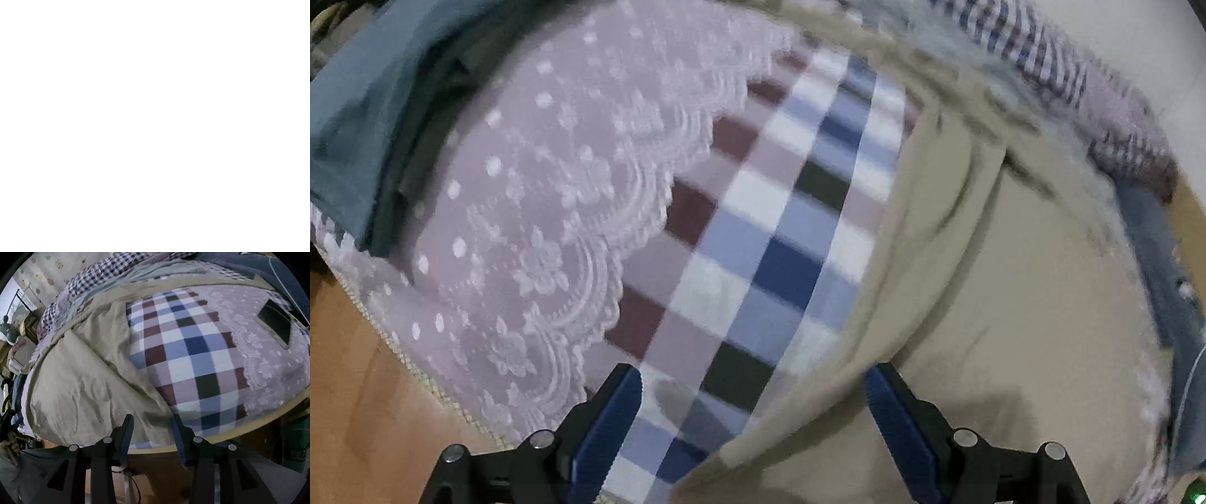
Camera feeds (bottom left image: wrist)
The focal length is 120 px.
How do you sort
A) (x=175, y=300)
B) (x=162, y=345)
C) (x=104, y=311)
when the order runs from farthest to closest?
1. (x=104, y=311)
2. (x=175, y=300)
3. (x=162, y=345)

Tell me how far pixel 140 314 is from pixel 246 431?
269 mm

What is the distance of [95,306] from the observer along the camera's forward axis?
1.009 feet

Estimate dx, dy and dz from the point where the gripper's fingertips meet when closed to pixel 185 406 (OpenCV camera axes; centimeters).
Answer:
(3.4, -1.6, -0.6)

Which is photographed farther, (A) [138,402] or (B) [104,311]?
(B) [104,311]

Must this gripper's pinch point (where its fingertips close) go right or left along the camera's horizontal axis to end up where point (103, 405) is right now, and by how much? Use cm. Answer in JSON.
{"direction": "left", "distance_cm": 6.8}

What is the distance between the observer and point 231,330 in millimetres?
119

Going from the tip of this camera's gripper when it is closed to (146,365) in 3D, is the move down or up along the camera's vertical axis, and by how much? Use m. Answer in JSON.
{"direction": "up", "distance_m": 0.061}

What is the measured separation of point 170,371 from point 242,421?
120 millimetres

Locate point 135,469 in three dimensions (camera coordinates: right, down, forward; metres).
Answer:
(-0.100, 0.473, 0.558)

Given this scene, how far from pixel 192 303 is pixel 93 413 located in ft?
0.769

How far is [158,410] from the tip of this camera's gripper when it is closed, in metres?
0.012

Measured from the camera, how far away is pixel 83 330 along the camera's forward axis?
216mm

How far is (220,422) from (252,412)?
51 mm

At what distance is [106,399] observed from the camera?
0.488ft

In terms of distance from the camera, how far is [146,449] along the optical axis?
0.165m

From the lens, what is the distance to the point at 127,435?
9.1 centimetres

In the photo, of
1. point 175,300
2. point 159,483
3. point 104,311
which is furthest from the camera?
point 159,483

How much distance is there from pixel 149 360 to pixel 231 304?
0.184 meters

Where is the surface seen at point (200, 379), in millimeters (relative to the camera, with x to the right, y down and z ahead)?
(50, -7, 117)

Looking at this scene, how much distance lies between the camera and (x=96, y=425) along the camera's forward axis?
0.503 feet

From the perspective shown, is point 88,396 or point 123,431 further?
point 88,396

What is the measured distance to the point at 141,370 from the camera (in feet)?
0.451

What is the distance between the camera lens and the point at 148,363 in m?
0.136

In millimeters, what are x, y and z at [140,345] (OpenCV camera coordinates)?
(-16, -53, 149)

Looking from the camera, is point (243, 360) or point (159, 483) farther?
point (159, 483)
